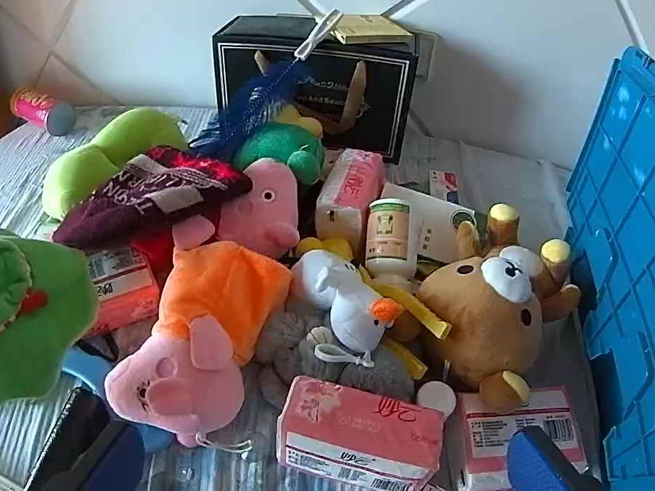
**Question:** What's the distance from my viewpoint to the pink tissue pack at (343, 434)? No need to be exact. Write numbers in words.
**Answer:** Thirty centimetres.

**Question:** How long is the pink tissue pack at (343, 434) at its longest point? No need to be exact. Write numbers in words.
**Answer:** Twelve centimetres.

**Question:** What is the depth value of the black box? No need to be exact. Write numbers in words.
**Answer:** Forty-seven centimetres.

